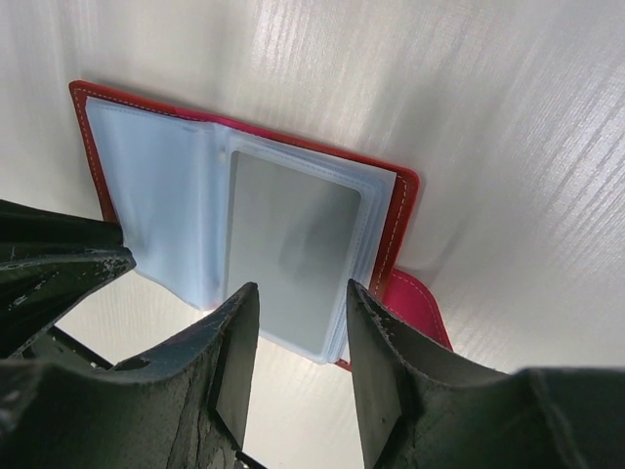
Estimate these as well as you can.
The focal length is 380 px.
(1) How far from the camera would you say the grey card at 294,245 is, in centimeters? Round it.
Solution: ~16 cm
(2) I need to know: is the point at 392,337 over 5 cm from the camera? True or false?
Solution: true
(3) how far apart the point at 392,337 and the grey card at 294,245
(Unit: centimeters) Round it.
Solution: ~8 cm
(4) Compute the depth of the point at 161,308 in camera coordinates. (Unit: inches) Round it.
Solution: ~9 in
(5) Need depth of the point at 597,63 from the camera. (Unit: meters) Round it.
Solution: ~0.10 m
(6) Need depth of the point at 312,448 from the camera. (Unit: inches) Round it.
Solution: ~9 in
